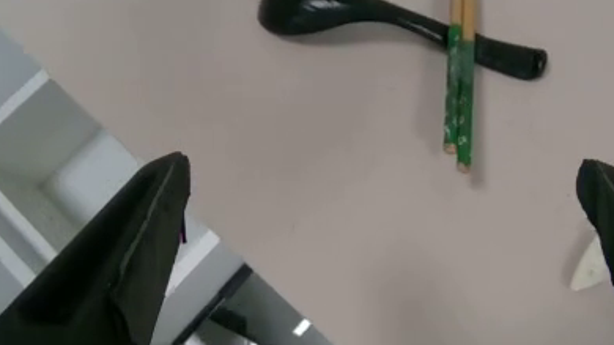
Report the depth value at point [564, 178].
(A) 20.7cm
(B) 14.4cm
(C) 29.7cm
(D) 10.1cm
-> (C) 29.7cm
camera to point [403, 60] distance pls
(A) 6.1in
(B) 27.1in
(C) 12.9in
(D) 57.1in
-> (C) 12.9in
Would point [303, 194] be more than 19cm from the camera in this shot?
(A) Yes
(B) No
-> (A) Yes
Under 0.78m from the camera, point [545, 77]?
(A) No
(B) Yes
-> (B) Yes
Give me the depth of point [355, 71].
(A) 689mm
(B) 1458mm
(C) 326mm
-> (C) 326mm
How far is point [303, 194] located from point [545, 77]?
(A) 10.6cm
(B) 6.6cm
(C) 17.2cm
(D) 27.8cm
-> (C) 17.2cm
